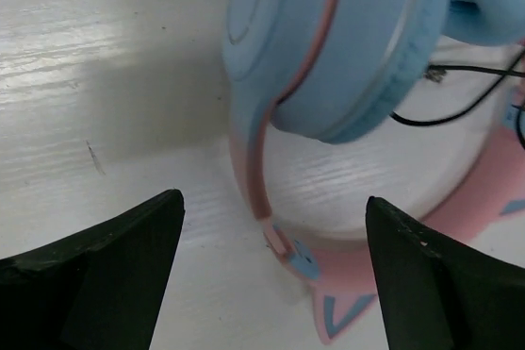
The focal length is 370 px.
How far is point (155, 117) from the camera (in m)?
0.17
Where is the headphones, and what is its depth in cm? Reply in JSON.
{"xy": [338, 14], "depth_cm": 10.5}
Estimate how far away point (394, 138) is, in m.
0.21
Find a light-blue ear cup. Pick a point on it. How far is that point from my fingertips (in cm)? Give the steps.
Where the fingertips would meet: pixel (272, 201), depth ≈ 14.9 cm
Light-blue ear cup: pixel (391, 14), depth ≈ 10.2 cm
Forward = object depth − fingertip depth = 10.2 − 14.9 = -4.7 cm
Right of the fingertips ≈ 3.5 cm
Down from the fingertips ≈ -5.7 cm
Straight-line distance = √(forward² + right² + down²) = √((-4.7)² + 3.5² + (-5.7)²) = 8.2 cm
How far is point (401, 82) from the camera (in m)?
0.11
